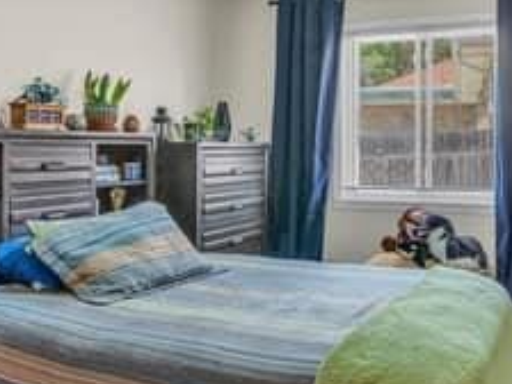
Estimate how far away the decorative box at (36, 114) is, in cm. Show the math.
Endpoints: (8, 114), (64, 114)
Physical size ≈ 26.1 cm
Apparent size = 64 − 8 = 56 px
Focal length ≈ 590 px
Distance from the camera = focal length × physical size / apparent size = 590 × 26.1 / 56 = 275.0 cm
